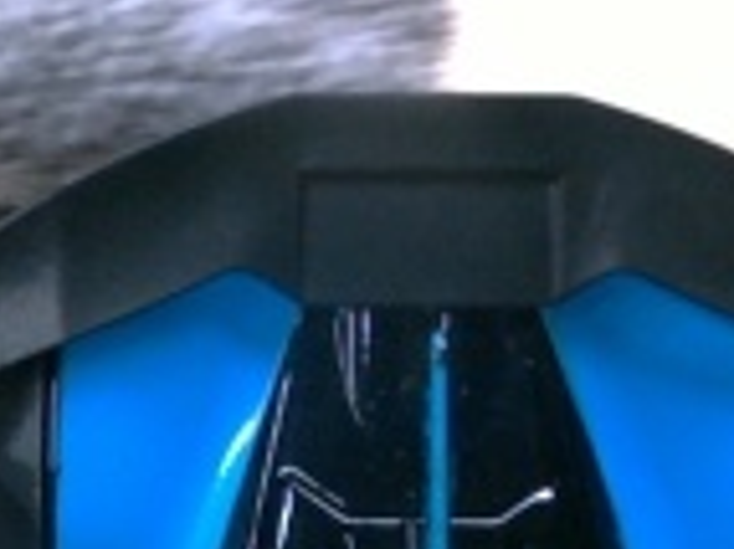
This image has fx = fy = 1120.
Q1. How far does the camera sit from the blue-black toy car @ 433,510?
A1. 75 mm

Q2. How far does the camera sit from point 351,448?
A2. 76 mm

Q3. How far does the camera sit from point 541,531?
A3. 75 mm

Q4. How far does the camera sit from point 464,115?
A4. 71 mm

Q5. How far does the camera sit from point 264,223?
A5. 73 mm

Q6. How far does the camera sit from point 587,479?
A6. 75 mm

Q7. Need depth of point 469,500 from the camera.
A7. 76 mm

Q8. Based on this photo, what's the distance between point 541,531 and point 464,115?
A8. 28 mm

